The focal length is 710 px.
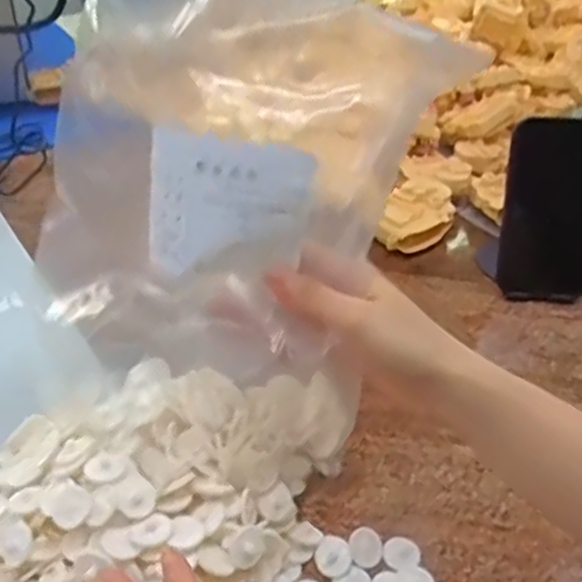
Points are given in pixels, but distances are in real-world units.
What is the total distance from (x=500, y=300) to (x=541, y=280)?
42 mm

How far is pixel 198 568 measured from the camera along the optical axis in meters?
0.379

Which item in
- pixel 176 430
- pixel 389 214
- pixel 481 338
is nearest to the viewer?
pixel 176 430

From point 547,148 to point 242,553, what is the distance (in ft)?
1.409

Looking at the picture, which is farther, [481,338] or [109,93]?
[481,338]

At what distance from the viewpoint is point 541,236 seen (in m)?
0.636

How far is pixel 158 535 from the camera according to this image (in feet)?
1.238

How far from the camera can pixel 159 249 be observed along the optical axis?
0.410 metres

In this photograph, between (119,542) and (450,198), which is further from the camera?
(450,198)

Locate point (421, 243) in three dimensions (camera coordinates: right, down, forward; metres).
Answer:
(0.126, -0.046, 0.686)

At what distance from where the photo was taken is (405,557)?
431 mm

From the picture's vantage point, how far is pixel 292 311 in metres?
0.401

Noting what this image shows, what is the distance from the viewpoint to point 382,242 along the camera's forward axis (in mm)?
686

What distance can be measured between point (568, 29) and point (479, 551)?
0.892 m

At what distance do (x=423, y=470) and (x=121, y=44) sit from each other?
0.328 meters

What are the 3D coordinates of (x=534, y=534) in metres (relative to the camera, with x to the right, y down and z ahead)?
(0.151, 0.151, 0.447)

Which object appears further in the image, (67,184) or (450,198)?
(450,198)

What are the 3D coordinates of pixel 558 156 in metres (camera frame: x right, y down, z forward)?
(0.232, -0.117, 0.617)

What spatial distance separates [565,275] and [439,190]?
15.6 centimetres

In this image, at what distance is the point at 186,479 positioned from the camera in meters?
0.405

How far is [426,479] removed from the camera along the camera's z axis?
1.568 ft

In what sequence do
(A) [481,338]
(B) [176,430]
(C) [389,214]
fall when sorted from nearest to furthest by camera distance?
(B) [176,430] < (A) [481,338] < (C) [389,214]

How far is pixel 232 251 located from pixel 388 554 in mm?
205
